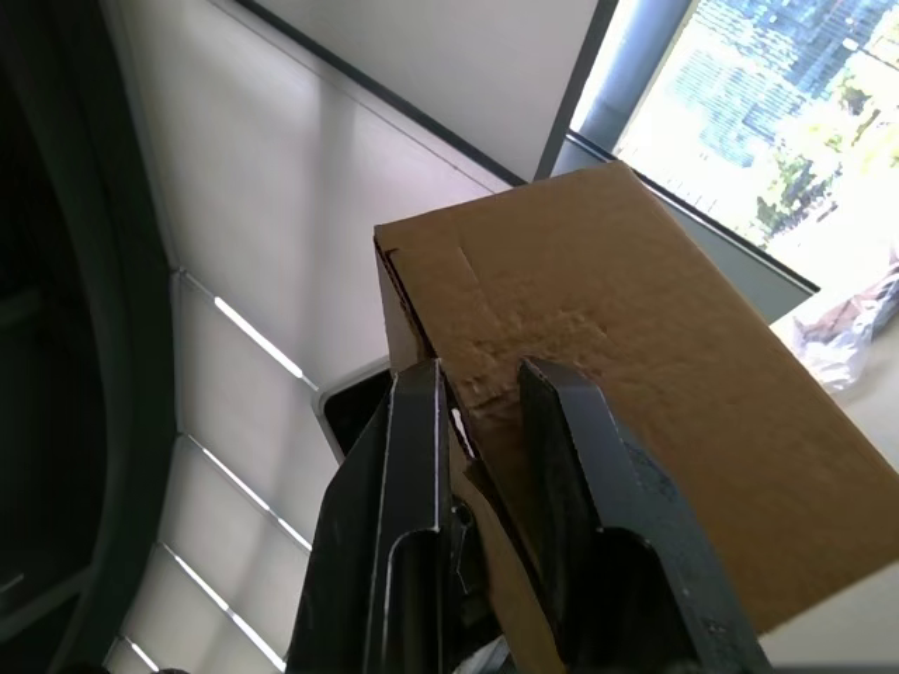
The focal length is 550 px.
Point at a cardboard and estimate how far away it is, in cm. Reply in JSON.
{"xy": [569, 270], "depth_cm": 12.4}
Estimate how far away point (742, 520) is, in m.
0.097
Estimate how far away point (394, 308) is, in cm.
13.2
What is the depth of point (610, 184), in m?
0.138
